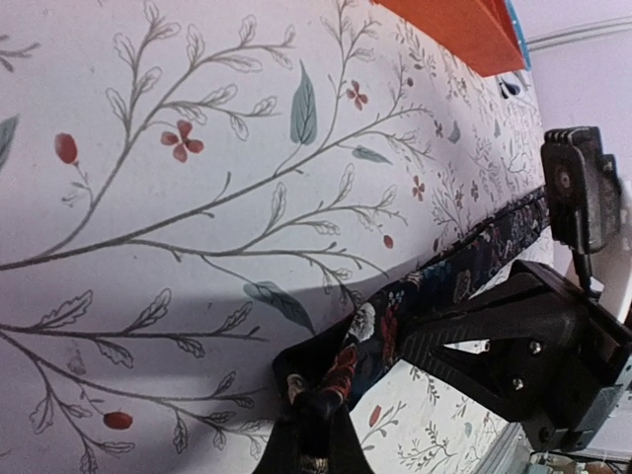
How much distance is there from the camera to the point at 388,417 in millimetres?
152

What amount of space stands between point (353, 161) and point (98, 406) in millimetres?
127

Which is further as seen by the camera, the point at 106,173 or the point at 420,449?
the point at 420,449

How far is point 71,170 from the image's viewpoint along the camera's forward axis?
67 millimetres

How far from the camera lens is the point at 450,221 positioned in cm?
20.3

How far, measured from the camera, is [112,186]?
0.075 metres

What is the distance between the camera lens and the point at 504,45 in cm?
21.5

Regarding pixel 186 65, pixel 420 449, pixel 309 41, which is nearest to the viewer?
pixel 186 65

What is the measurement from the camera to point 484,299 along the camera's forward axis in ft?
0.474

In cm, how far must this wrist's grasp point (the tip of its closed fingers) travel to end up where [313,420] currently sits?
2.2

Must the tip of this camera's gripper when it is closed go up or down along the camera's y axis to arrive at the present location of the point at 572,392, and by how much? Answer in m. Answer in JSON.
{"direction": "down", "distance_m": 0.024}

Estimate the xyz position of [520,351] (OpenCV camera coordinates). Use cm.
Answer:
(9.9, 5.6, 13.3)

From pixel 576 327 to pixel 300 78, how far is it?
157mm

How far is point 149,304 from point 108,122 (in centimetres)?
4.9

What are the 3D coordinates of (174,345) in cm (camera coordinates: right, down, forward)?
(-3.8, 3.1, 8.4)

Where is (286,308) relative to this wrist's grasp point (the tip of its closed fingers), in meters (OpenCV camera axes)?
(-0.009, -0.026, 0.018)

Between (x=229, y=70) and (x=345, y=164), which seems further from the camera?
(x=345, y=164)

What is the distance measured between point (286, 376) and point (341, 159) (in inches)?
3.34

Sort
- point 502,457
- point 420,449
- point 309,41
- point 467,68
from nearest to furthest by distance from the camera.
point 309,41
point 420,449
point 467,68
point 502,457

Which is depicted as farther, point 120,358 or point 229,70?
point 229,70

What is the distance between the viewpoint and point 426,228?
0.591 feet

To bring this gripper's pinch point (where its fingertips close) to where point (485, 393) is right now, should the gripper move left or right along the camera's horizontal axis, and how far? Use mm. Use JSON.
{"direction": "right", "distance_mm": 83}

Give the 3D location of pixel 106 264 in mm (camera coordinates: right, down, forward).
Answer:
(-52, 8, 73)

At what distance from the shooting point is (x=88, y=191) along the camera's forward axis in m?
0.070

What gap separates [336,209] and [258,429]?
3.39 inches

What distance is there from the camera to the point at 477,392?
137 mm

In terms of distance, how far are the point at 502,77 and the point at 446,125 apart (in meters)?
0.225
